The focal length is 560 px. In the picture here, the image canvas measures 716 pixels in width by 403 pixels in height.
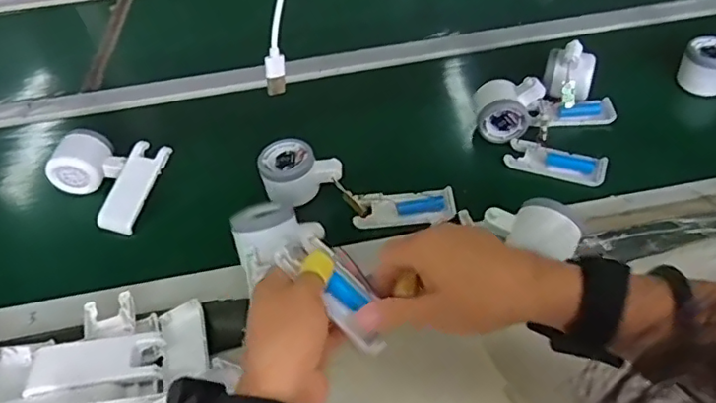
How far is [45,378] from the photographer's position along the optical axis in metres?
0.465

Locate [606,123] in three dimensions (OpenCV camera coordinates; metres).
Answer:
(0.293, -0.092, 0.634)

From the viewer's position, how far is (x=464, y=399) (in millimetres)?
455

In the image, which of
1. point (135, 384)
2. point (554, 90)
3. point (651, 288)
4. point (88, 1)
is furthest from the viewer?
point (88, 1)

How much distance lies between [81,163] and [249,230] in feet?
0.801

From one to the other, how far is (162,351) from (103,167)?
0.253 m

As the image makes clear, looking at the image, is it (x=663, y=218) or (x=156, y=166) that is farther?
(x=156, y=166)

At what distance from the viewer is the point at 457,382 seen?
0.458 metres

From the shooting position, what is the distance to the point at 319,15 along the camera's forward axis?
1014mm

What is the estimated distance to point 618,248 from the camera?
0.525 m

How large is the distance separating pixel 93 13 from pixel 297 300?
2.833 ft

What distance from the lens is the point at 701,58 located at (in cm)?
62.4

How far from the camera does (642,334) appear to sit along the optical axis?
1.096 ft

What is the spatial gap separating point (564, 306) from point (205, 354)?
0.293 meters

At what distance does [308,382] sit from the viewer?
33.9cm

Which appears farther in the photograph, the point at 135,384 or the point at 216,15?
the point at 216,15

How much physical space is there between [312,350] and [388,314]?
59 mm

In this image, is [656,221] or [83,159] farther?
[83,159]

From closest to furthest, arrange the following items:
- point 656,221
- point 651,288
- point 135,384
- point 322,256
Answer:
point 651,288
point 322,256
point 135,384
point 656,221

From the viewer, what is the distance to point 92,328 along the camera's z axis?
492 mm

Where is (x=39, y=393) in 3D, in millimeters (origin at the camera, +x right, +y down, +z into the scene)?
(-244, 146, 459)

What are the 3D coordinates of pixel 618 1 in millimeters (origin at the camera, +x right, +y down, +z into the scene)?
(736, -565, 1488)

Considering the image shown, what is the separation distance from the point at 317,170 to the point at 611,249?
303 millimetres
